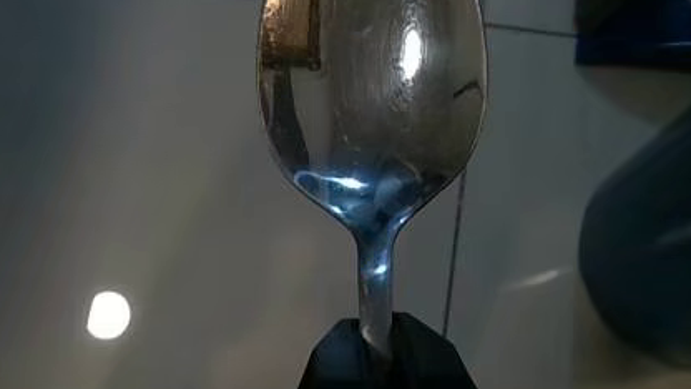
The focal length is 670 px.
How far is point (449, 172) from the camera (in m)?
0.115
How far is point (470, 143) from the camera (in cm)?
11.5
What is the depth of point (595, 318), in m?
0.642
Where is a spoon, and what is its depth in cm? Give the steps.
Location: (369, 37)
Edges: (261, 112), (484, 112)
Apparent span = 484 - 261 = 223 px
Real span ≈ 3.8 cm
Depth = focal length * real span / apparent span = 670 * 3.8 / 223 = 11.4 cm
